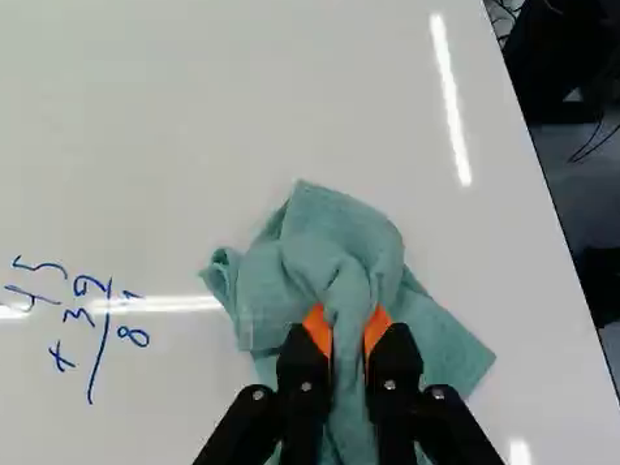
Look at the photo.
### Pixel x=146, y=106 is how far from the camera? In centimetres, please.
32.5 centimetres.

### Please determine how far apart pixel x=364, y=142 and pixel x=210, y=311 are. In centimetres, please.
Best guess: 19.7 centimetres.

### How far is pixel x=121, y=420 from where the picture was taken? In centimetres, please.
Estimated at 21.7 centimetres.

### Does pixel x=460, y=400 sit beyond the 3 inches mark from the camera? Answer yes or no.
yes

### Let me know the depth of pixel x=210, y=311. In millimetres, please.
I'd say 241 millimetres.

